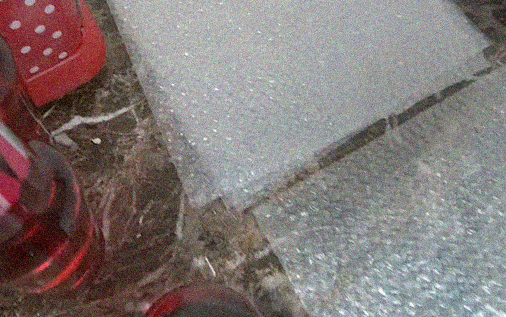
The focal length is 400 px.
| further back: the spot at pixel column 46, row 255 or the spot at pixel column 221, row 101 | the spot at pixel column 221, row 101 |
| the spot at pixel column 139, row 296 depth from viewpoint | 26.7 centimeters |
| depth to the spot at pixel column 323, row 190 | 32.4 centimeters |
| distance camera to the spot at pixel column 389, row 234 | 32.6 centimeters |
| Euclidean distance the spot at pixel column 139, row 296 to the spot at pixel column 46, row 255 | 12.9 centimeters |
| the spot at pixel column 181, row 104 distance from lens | 31.3 centimeters |
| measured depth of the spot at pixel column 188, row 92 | 31.8 centimeters |
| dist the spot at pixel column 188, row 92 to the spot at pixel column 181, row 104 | 1.3 centimeters |
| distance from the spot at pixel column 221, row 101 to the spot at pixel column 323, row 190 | 10.2 centimeters |
